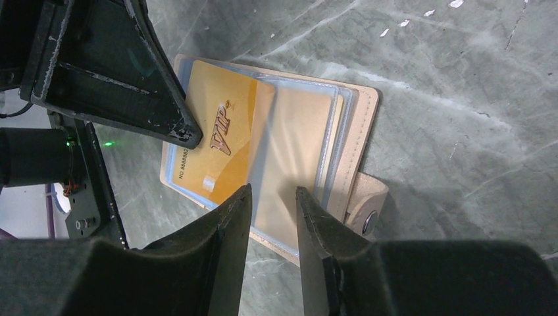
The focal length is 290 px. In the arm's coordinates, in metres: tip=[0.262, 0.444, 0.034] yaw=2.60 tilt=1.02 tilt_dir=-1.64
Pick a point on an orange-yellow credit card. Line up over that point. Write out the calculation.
Orange-yellow credit card: pixel (226, 93)
Spot straight below the gripper: (290, 189)
Gap right in the picture ~ -0.043 m
Gap up in the picture ~ 0.057 m
Picture right, in the arm's axes = (cos(yaw), sin(yaw)) = (cos(2.60), sin(2.60)) = (-0.857, 0.516)
Picture up, in the arm's axes = (-sin(yaw), cos(yaw)) = (-0.516, -0.857)
Move = gap right * picture right + gap up * picture up = -0.043 * (-0.857, 0.516) + 0.057 * (-0.516, -0.857) = (0.007, -0.071) m
New position = tip + move = (0.262, 0.444) + (0.007, -0.071) = (0.269, 0.373) m
Distance to move = sqrt(0.007**2 + (-0.071)**2) = 0.071 m
Lined up to begin with (within 0.02 m)? 0.071 >= 0.02, so no
